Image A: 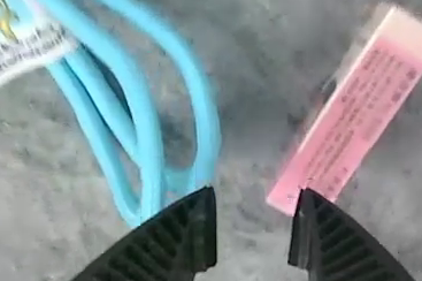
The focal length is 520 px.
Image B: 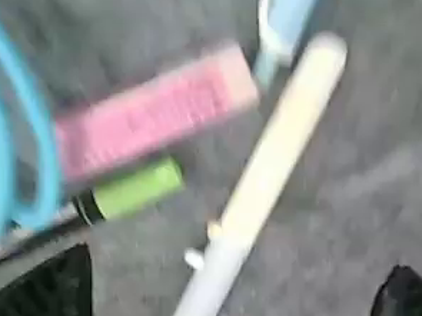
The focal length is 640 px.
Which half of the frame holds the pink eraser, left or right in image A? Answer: right
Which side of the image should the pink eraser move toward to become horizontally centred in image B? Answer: right
